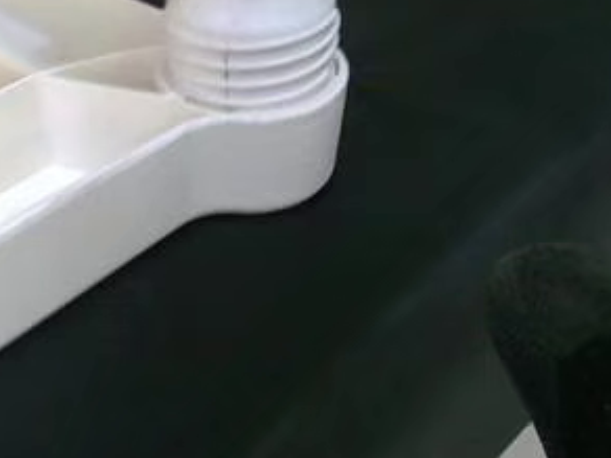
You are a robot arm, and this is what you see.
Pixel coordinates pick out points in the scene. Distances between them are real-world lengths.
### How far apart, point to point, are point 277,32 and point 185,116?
3.4 cm

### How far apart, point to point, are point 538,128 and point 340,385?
13.4 cm

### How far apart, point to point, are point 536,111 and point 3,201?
18.8 cm

